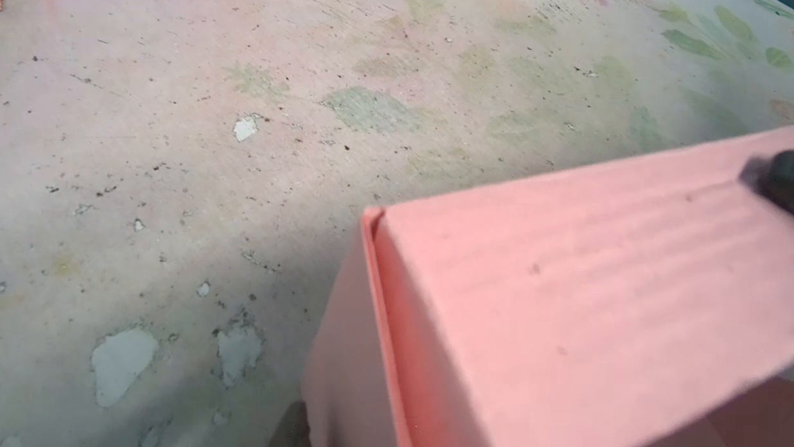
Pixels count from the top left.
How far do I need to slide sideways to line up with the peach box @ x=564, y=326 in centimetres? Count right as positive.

2.9

